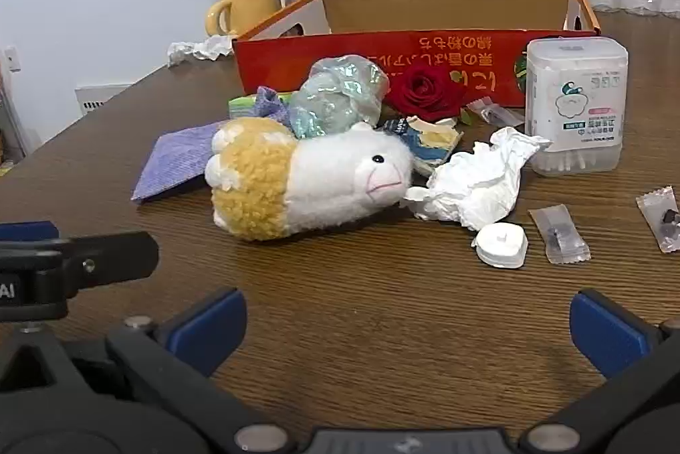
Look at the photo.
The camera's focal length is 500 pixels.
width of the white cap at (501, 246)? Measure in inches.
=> 1.2 inches
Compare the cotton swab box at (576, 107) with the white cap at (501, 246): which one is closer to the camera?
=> The white cap
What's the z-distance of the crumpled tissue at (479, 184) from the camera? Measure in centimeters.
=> 27.5 centimeters
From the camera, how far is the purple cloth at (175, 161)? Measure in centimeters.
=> 35.2 centimeters
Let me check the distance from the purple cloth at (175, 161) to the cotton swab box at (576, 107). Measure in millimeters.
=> 291 millimeters
